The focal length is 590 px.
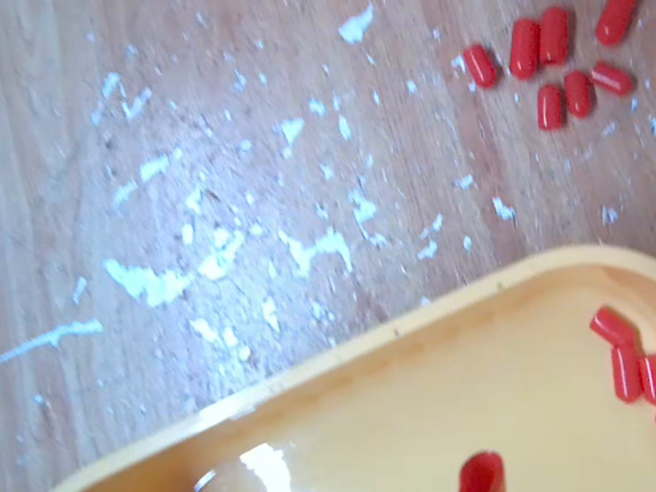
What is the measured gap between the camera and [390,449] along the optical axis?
0.810ft

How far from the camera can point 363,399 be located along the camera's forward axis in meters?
0.25

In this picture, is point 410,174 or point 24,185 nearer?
point 410,174

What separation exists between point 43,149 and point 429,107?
0.573 ft

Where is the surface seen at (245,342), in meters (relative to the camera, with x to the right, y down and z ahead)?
(-0.031, 0.037, 0.272)

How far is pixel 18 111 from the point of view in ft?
1.04

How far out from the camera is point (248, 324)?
273 mm

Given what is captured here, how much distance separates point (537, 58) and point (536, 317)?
10.2 centimetres

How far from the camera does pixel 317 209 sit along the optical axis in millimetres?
267

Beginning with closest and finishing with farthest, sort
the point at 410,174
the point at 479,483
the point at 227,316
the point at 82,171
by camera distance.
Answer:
the point at 479,483 < the point at 410,174 < the point at 227,316 < the point at 82,171

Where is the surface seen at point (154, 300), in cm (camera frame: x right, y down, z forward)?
(-6.9, 2.1, 28.8)

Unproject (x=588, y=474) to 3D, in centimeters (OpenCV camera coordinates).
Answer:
(10.3, 8.5, 21.9)

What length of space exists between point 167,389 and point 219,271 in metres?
0.05

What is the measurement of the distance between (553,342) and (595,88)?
0.338 feet

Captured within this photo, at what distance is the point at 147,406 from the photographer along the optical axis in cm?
28.4

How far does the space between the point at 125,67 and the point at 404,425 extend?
19.5 cm

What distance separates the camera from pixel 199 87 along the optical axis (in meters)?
0.29

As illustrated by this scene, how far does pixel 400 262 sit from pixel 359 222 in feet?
0.08

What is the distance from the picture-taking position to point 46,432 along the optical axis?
0.978ft

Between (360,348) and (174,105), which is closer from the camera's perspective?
(360,348)

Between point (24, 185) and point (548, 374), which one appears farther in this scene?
point (24, 185)

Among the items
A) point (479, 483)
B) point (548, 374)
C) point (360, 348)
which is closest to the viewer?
point (479, 483)

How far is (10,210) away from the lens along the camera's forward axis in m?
0.31
